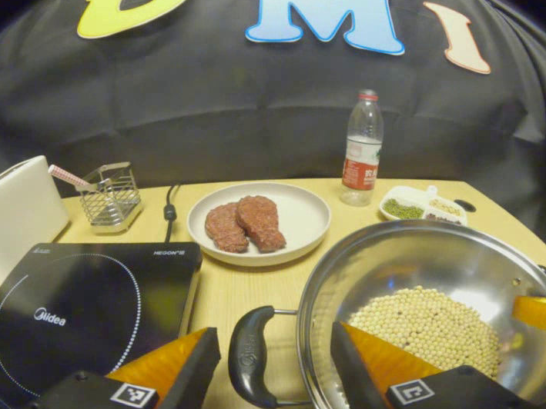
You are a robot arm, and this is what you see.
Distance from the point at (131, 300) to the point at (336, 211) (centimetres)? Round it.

about 36 cm

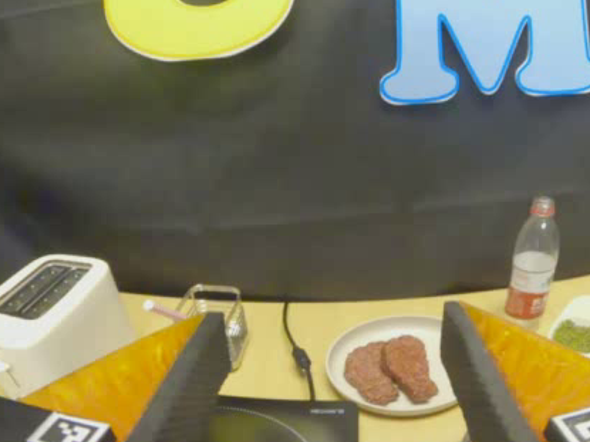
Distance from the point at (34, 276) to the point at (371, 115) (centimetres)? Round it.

about 57 cm

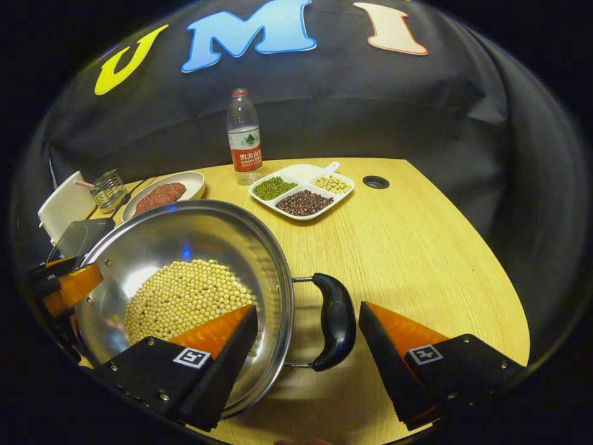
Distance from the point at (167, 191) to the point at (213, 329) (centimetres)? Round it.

about 39 cm

